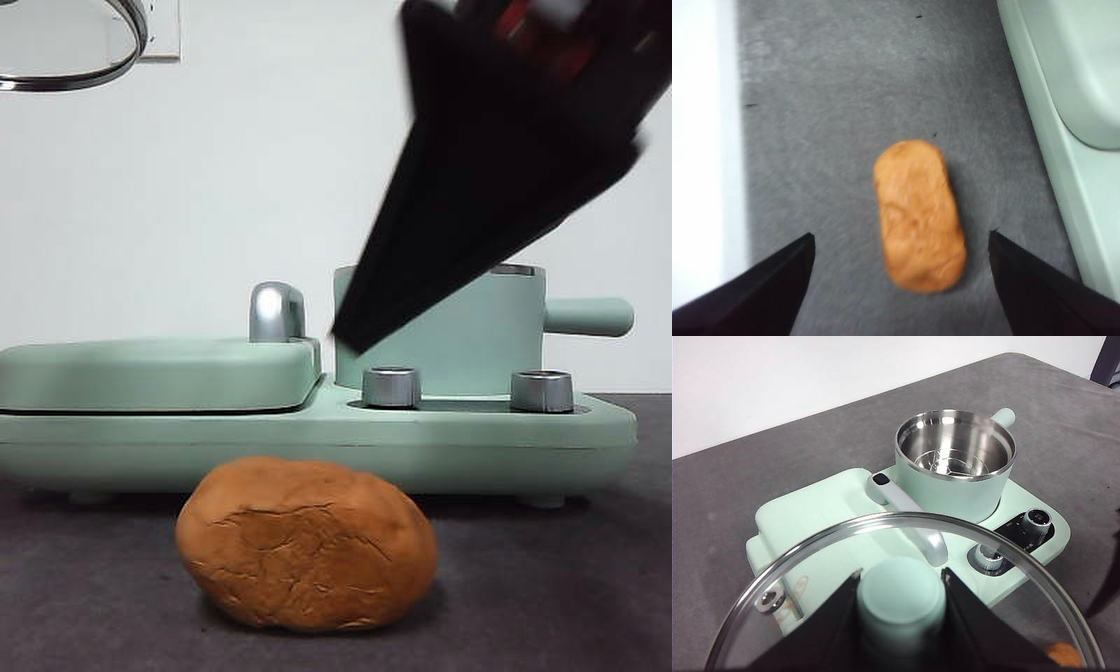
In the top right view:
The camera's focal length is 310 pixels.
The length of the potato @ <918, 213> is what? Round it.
Around 9 centimetres
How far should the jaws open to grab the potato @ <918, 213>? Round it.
Around 5 centimetres
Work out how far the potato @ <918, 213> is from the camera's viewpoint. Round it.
Around 18 centimetres
